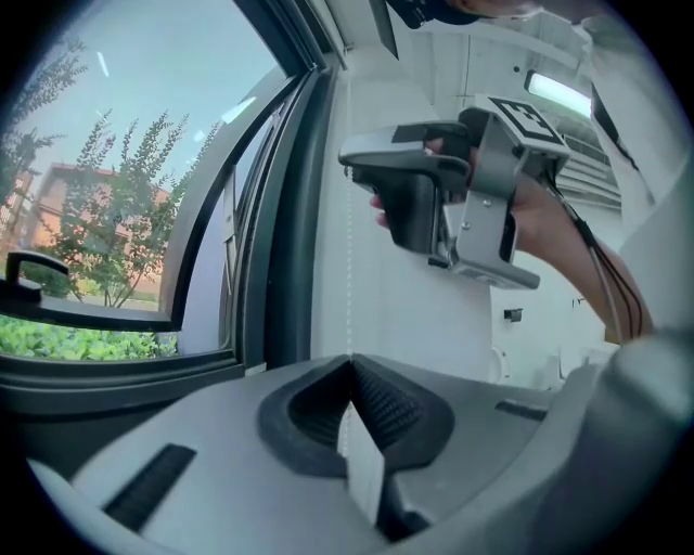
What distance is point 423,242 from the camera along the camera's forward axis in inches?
5.43

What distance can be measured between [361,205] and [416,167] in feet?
0.451

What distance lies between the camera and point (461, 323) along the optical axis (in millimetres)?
163

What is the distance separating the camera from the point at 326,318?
0.218 meters

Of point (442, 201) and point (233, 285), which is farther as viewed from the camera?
point (233, 285)

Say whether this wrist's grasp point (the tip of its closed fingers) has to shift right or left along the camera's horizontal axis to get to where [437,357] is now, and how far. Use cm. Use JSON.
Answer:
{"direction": "right", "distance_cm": 9.7}

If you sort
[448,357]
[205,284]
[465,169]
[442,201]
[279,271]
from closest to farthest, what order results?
[465,169] < [442,201] < [448,357] < [279,271] < [205,284]

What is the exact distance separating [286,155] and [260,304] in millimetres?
235

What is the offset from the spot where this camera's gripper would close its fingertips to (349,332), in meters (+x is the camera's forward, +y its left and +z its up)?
(0.095, 0.005, -0.019)

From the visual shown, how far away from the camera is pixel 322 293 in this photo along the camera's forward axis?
226 millimetres

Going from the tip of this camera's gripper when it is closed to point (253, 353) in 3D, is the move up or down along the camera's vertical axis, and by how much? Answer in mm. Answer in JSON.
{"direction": "down", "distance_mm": 35}

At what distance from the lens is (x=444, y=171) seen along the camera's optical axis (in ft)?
0.312

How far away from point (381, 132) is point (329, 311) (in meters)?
0.205

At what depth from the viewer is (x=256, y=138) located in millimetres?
300

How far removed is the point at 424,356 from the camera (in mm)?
171

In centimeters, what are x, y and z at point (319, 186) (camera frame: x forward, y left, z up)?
(25.8, 4.8, 15.3)

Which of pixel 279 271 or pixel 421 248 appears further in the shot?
pixel 279 271

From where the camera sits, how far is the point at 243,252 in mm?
174

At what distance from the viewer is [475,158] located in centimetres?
8.0

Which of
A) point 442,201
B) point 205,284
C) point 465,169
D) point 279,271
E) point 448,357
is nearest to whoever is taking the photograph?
point 465,169

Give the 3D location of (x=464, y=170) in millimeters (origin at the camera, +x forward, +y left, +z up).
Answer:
(87, -81, 73)

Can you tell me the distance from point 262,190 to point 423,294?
9.74 inches

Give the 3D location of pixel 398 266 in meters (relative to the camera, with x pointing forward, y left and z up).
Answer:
(0.200, -0.064, 0.013)

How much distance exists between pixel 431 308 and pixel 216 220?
1.332 ft

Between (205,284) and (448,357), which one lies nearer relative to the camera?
(448,357)

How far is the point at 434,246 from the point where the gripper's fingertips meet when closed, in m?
0.107

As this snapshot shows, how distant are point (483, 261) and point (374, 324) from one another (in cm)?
14.3
